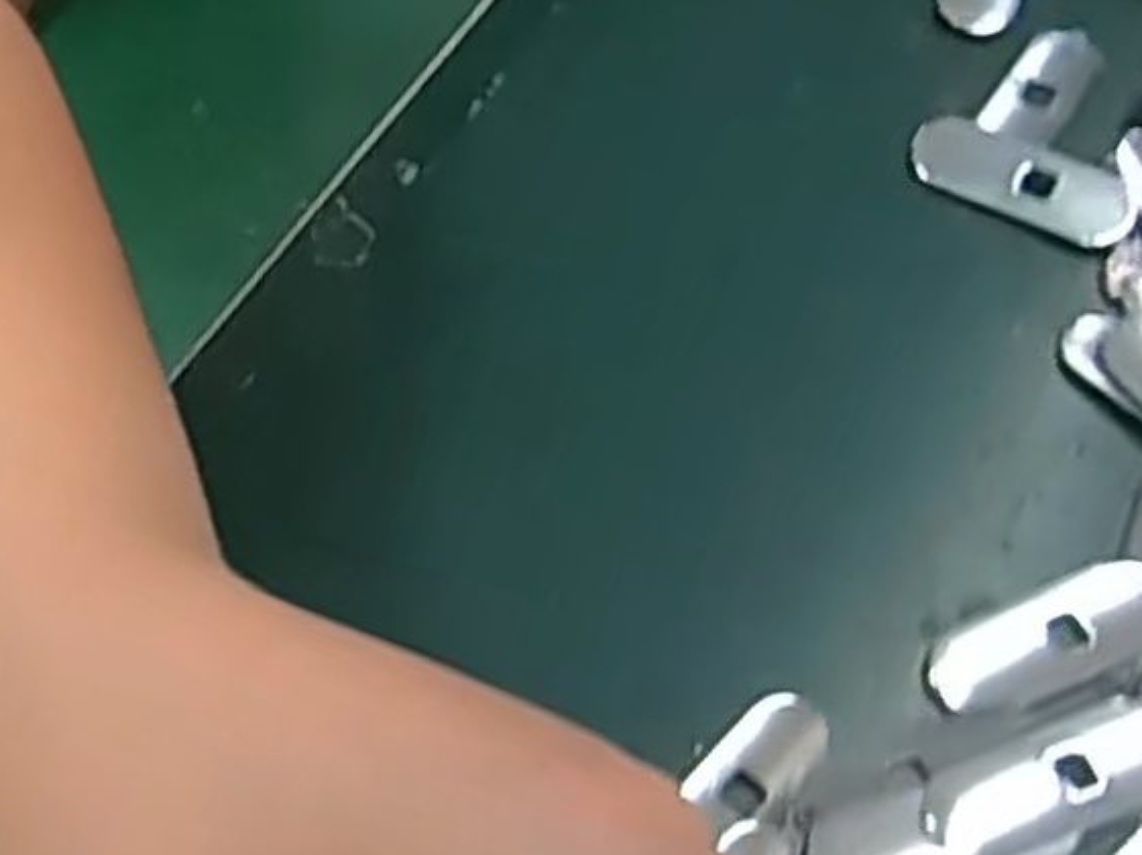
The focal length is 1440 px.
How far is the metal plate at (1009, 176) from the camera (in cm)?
33.8
